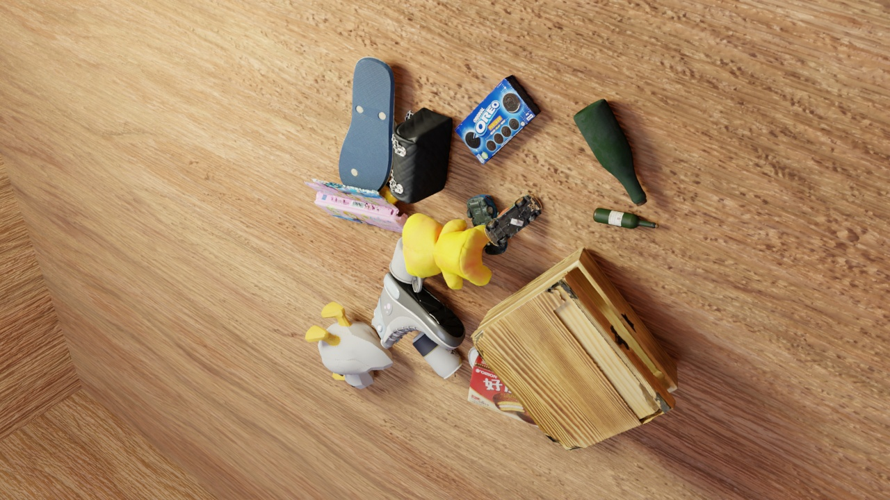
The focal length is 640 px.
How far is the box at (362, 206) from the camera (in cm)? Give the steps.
Endpoints: (316, 194), (407, 217)
Physical size ≈ 19.4 cm
Size in pixels = √((407 - 316)² + (217 - 194)²) = 94 px
Depth = focal length × physical size / size in pixels = 640 × 19.4 / 94 = 132.1 cm
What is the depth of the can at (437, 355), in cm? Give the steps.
Endpoints: (418, 334), (455, 372)
Physical size ≈ 12.0 cm
Size in pixels = √((455 - 418)² + (372 - 334)²) = 53 px
Depth = focal length × physical size / size in pixels = 640 × 12.0 / 53 = 144.9 cm
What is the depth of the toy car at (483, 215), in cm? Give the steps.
Endpoints: (475, 195), (499, 254)
Physical size ≈ 11.9 cm
Size in pixels = √((499 - 475)² + (254 - 195)²) = 64 px
Depth = focal length × physical size / size in pixels = 640 × 11.9 / 64 = 119.0 cm
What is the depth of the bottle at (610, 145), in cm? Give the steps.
Endpoints: (588, 105), (641, 204)
Physical size ≈ 17.4 cm
Size in pixels = √((641 - 588)² + (204 - 105)²) = 112 px
Depth = focal length × physical size / size in pixels = 640 × 17.4 / 112 = 99.4 cm
